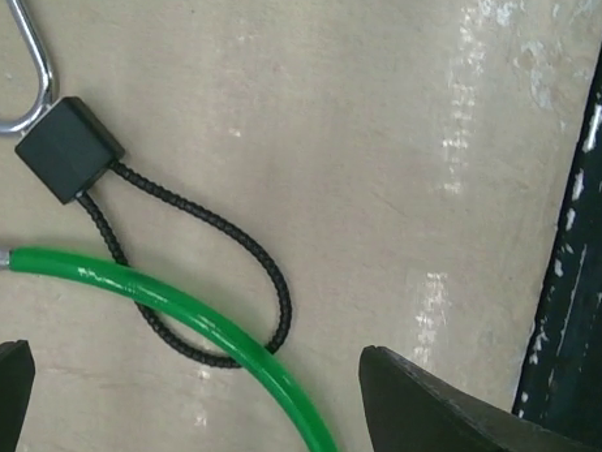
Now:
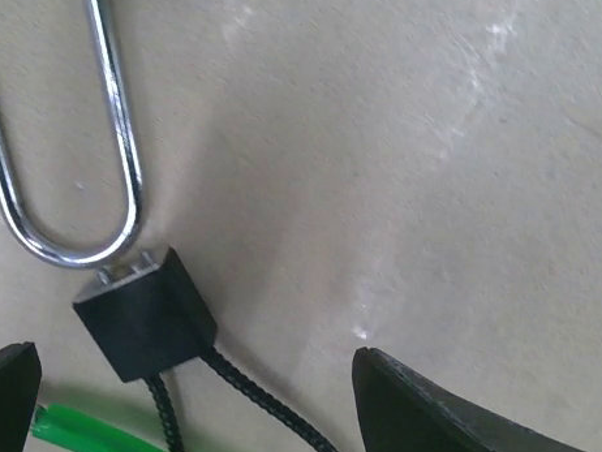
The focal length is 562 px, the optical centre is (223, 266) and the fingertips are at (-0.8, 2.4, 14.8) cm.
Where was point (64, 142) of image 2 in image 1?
out of view
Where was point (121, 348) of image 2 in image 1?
[56, 175]
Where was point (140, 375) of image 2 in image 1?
[73, 195]
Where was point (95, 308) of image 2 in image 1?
[31, 146]
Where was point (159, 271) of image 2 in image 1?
[63, 101]
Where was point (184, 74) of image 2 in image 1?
out of view
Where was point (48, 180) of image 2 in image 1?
out of view
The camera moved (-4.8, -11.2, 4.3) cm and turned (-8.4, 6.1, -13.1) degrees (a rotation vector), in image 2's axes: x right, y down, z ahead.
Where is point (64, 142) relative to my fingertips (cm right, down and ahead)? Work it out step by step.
In image 1: out of view, so can't triangulate
Depth ≈ 16.7 cm
Right of the camera = (x - centre x) · depth / focal length = (64 - 223) · 16.7 / 562 = -4.7 cm
Down from the camera = (y - centre y) · depth / focal length = (142 - 266) · 16.7 / 562 = -3.7 cm
From the fingertips = (right, down, depth) - fingertips = (-4.7, -3.7, 16.7) - (-0.8, 2.4, 14.8) = (-3.9, -6.1, 1.9) cm
Would closing now pinch that exact spot? no
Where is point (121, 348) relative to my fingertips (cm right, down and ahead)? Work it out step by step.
In image 1: (56, 175)
Lens distortion: small
With the camera's turn undone = (56, 175) rotated by (8.4, -6.1, 13.1) degrees = (18, 37)
Parallax in y = 37 - 348 = -311 px
Pixels from centre = 37 - 266 = -229 px
Depth = (focal length · move down - pixels from centre · move ahead) / parallax = (562 · (-11.2) - (-229) · 4.3) / (-311) = (-6294.4 - (-984.7)) / (-311) = -5309.7 / (-311) = 17.1 cm
Right of the camera = (x - centre x) · depth / focal length = (121 - 223) · 17.1 / 562 = -3.1 cm
Down from the camera = (y - centre y) · depth / focal length = (348 - 266) · 17.1 / 562 = 2.5 cm
From the fingertips = (right, down, depth) - fingertips = (-3.1, 2.5, 17.1) - (-0.8, 2.4, 14.8) = (-2.3, 0.1, 2.3) cm
Would closing now pinch that exact spot? maybe
